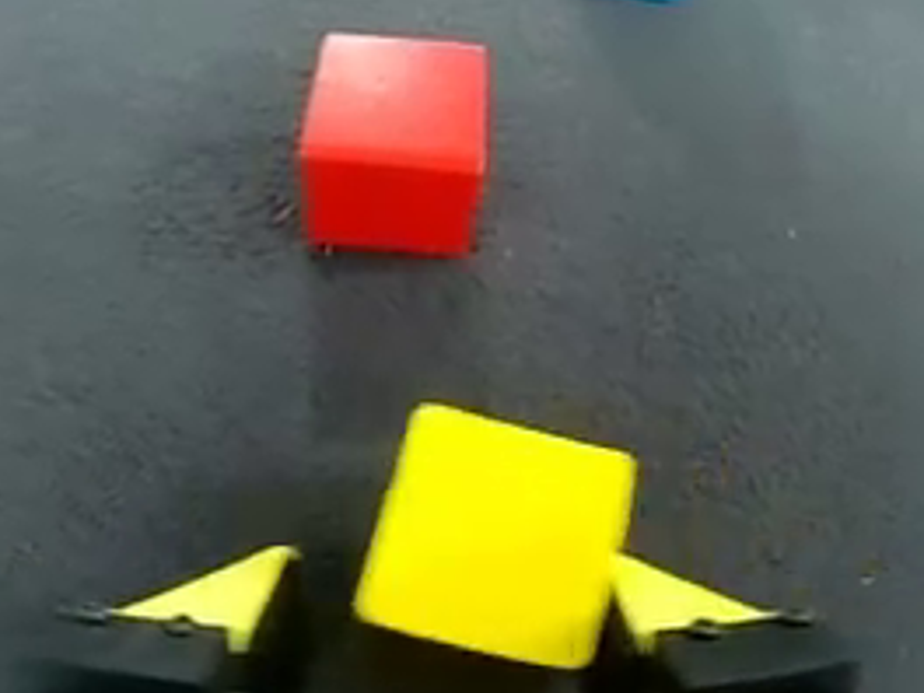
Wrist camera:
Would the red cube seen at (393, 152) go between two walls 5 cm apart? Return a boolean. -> True
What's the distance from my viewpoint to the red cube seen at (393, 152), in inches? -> 4.8
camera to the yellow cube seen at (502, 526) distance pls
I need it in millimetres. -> 92
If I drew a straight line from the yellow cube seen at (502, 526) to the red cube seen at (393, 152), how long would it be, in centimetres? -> 6.3
